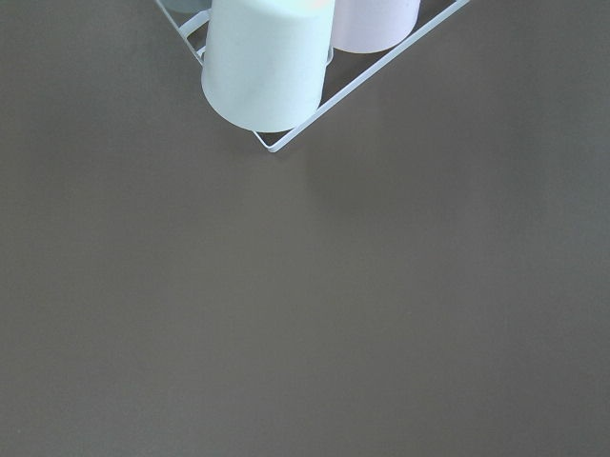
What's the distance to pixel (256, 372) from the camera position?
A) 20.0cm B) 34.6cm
B

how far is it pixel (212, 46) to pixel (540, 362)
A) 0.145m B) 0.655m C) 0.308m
C

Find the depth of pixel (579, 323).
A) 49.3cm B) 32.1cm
B

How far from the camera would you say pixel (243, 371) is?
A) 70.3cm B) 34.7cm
B

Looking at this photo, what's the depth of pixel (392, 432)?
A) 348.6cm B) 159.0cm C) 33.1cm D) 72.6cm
C

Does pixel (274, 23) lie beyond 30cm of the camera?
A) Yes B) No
B

